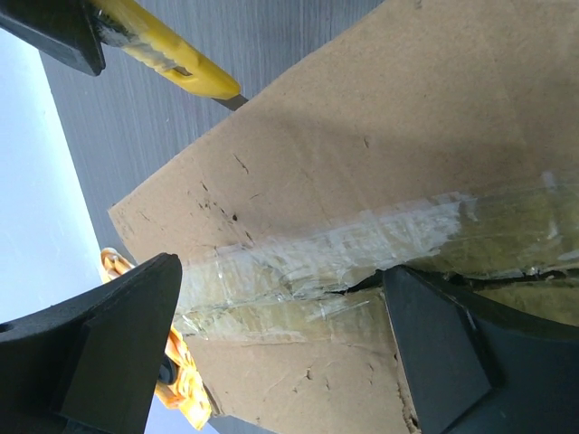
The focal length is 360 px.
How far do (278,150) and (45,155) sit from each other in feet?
1.754

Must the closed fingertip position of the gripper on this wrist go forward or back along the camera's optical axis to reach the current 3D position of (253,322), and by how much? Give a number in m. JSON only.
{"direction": "forward", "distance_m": 0.034}

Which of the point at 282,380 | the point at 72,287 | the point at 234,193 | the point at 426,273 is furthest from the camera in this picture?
the point at 72,287

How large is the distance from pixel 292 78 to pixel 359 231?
0.054m

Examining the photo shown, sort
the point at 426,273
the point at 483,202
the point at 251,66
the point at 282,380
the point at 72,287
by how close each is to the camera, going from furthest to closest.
1. the point at 72,287
2. the point at 251,66
3. the point at 282,380
4. the point at 426,273
5. the point at 483,202

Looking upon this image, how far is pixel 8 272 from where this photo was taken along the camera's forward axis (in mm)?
530

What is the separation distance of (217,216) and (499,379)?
0.412 ft

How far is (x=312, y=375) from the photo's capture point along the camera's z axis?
0.546ft

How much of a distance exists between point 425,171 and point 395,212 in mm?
17

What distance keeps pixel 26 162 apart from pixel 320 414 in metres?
0.543

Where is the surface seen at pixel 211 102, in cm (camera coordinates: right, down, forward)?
(-6.4, -9.3, 28.4)

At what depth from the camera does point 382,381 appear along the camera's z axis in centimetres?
13.9

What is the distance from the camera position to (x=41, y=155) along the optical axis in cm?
51.3

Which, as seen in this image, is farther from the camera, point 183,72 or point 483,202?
point 183,72

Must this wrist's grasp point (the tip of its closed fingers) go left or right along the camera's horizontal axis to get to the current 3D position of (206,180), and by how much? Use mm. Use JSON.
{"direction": "left", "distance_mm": 33}

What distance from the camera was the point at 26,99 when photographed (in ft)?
1.571

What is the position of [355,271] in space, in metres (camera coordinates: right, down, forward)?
(0.024, 0.020, 0.133)

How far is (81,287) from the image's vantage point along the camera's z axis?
0.631 meters

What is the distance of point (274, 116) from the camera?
0.118 meters

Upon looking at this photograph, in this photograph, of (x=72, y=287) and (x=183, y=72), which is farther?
(x=72, y=287)

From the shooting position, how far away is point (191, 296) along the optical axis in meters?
0.212

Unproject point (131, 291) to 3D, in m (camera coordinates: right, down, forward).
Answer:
(-0.046, 0.021, 0.102)

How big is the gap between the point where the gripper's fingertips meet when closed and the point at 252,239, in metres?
0.018

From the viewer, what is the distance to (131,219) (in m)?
0.218

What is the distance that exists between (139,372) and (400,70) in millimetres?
114

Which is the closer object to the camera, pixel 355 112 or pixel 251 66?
pixel 355 112

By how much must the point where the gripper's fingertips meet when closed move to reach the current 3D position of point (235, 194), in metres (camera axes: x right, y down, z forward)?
(-0.020, -0.028, 0.000)
